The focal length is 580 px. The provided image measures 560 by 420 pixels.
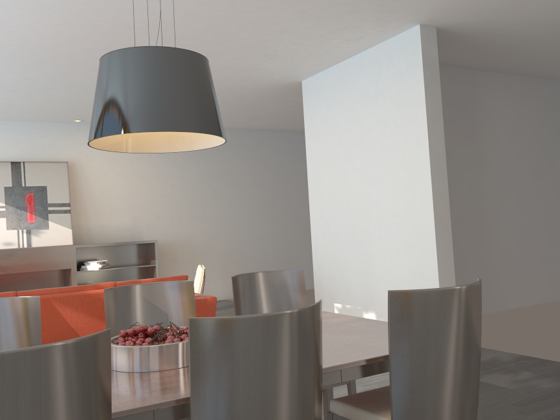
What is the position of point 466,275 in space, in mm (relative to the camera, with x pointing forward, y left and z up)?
(7125, -2315, -812)

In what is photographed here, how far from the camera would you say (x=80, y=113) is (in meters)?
8.78

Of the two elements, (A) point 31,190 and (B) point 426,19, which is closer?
(B) point 426,19

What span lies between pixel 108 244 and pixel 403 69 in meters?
5.39

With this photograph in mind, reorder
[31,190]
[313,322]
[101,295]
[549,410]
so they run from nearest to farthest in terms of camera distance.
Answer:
1. [313,322]
2. [549,410]
3. [101,295]
4. [31,190]

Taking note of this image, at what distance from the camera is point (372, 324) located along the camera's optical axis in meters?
2.88

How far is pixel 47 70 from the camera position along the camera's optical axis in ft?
21.3

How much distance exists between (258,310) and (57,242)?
6410 mm

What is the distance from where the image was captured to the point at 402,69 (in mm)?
5833

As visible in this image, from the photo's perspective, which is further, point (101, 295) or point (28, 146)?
point (28, 146)

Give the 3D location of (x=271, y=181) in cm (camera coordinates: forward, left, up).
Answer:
(1121, 17, 55)

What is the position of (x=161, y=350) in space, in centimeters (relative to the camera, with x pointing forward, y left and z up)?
(219, 44, -53)

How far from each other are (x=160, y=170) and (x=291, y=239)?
2907 mm

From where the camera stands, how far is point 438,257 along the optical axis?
552 centimetres

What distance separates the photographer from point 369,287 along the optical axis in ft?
21.2

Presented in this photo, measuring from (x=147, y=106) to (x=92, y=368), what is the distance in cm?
103

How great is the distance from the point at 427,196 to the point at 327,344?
3422mm

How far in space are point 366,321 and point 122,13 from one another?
3.50 metres

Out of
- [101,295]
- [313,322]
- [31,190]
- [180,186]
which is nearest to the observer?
[313,322]

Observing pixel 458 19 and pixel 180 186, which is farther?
pixel 180 186

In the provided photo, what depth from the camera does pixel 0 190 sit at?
8732 mm

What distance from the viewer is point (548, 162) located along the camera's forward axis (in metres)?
8.06

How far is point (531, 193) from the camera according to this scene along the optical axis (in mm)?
7834
